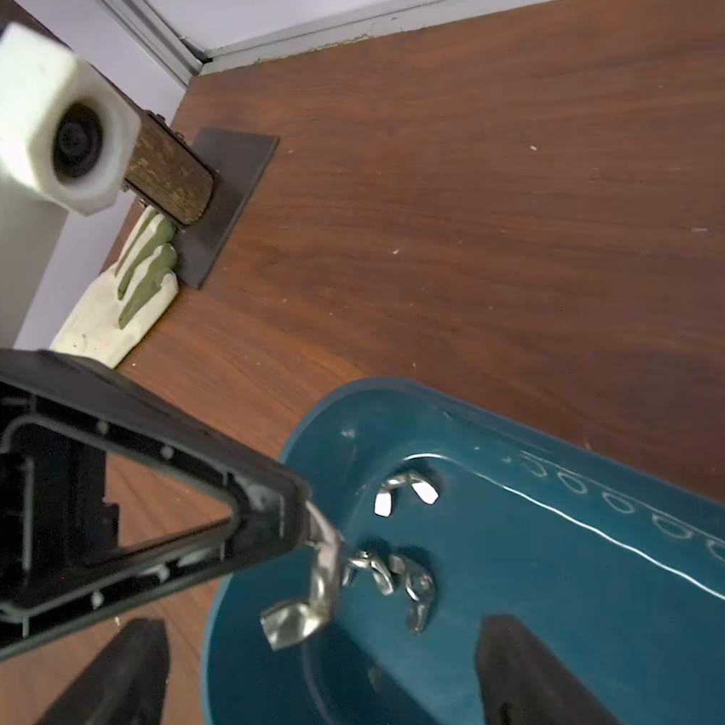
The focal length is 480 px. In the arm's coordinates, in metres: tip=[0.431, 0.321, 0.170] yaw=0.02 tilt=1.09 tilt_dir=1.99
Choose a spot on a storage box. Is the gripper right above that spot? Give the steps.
Storage box: at (707, 647)
Going straight down, the gripper lands at: (514, 649)
Error right in the image ≈ 0.064 m
Error up in the image ≈ 0.001 m
Image right, in the arm's axes = (cos(yaw), sin(yaw)) = (cos(0.02), sin(0.02)) = (1.000, 0.020)
Image up, in the arm's axes = (-sin(yaw), cos(yaw)) = (-0.020, 1.000)
Move = error right * image right + error up * image up = 0.064 * (1.000, 0.020) + 0.001 * (-0.020, 1.000) = (0.064, 0.002) m
Goal = tip + move = (0.431, 0.321) + (0.064, 0.002) = (0.495, 0.323) m
Length of the move = sqrt(0.064^2 + 0.002^2) = 0.064 m
Lined up (within 0.02 m)? 0.064 >= 0.02, so no
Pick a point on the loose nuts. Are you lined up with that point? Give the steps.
Loose nuts: at (398, 571)
Going straight down, the gripper lands at: (514, 649)
Error right in the image ≈ -0.045 m
Error up in the image ≈ 0.030 m
Image right, in the arm's axes = (cos(yaw), sin(yaw)) = (cos(0.02), sin(0.02)) = (1.000, 0.020)
Image up, in the arm's axes = (-sin(yaw), cos(yaw)) = (-0.020, 1.000)
Move = error right * image right + error up * image up = -0.045 * (1.000, 0.020) + 0.030 * (-0.020, 1.000) = (-0.046, 0.029) m
Goal = tip + move = (0.431, 0.321) + (-0.046, 0.029) = (0.385, 0.350) m
Length of the move = sqrt((-0.046)^2 + 0.029^2) = 0.054 m
Lined up (within 0.02 m)? 0.054 >= 0.02, so no
